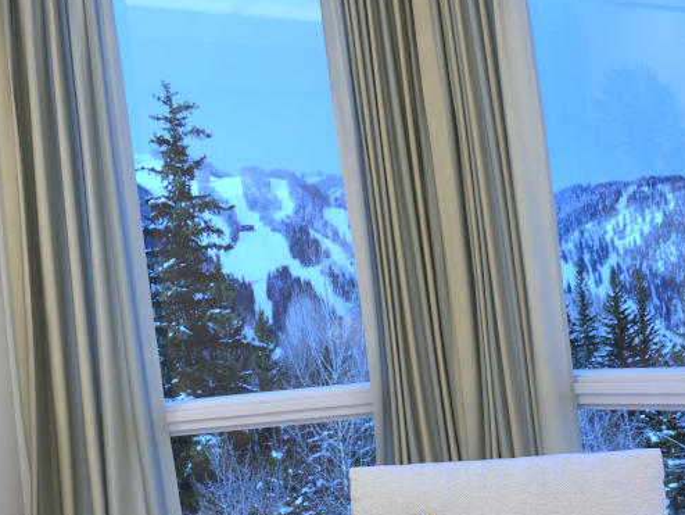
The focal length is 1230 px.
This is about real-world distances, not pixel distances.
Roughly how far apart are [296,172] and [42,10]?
82cm

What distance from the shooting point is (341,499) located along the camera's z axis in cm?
330

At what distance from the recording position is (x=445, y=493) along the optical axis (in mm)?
2533

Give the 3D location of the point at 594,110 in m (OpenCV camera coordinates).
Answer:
(0.60, -0.35, 3.03)

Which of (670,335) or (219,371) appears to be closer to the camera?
(670,335)

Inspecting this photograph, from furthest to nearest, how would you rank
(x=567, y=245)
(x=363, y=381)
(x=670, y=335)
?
(x=363, y=381)
(x=567, y=245)
(x=670, y=335)

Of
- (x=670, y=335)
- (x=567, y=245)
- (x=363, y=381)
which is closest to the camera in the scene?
(x=670, y=335)

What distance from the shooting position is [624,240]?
9.82 ft

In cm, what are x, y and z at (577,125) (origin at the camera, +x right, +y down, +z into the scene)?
(57, -32, 307)

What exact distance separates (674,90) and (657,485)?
0.92 meters

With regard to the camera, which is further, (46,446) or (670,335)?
(46,446)

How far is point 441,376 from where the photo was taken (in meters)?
3.24

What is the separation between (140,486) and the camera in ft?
10.7

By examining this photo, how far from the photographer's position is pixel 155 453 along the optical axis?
325 cm

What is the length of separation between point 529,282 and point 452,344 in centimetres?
31

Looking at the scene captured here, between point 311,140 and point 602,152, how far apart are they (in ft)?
2.61

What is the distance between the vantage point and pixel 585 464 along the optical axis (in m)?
2.51

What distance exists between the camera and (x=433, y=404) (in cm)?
326

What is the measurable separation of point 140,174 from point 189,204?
16 cm

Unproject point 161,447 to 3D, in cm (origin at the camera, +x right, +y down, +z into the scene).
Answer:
(-49, 51, 327)

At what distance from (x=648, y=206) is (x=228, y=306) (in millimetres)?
1140

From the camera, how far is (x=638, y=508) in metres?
2.46

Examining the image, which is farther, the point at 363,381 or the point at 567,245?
the point at 363,381
